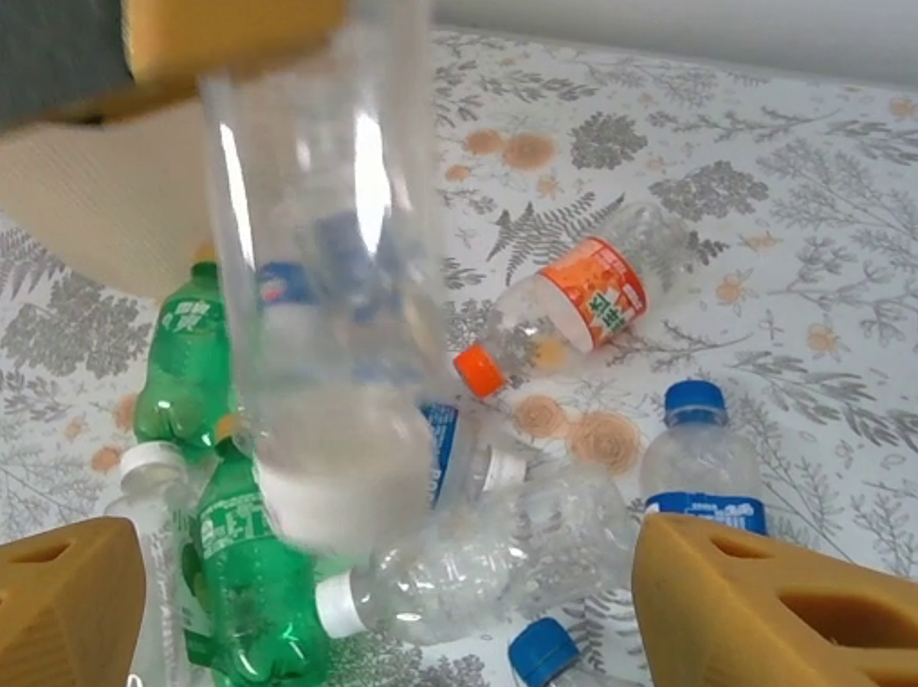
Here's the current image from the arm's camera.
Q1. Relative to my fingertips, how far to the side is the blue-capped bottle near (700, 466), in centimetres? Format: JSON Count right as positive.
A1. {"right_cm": 15.2}

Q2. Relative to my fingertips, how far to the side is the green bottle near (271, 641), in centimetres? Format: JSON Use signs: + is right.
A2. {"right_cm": -5.7}

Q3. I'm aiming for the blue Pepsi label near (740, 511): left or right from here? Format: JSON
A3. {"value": "right"}

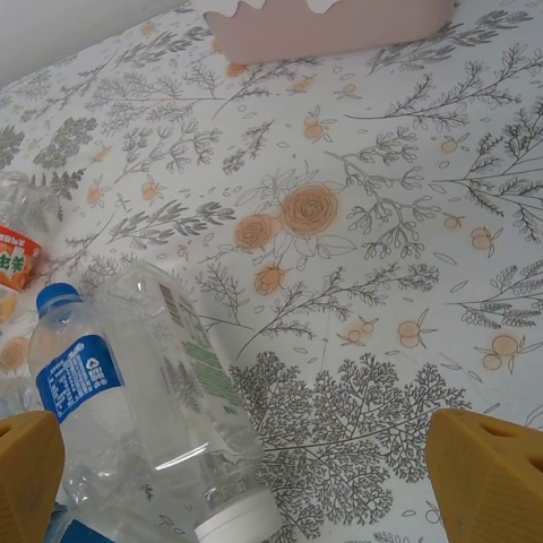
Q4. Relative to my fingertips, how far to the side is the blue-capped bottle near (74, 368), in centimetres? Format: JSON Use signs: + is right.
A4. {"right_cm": -9.8}

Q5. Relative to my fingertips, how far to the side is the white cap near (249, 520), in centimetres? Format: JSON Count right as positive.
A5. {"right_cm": 0.3}

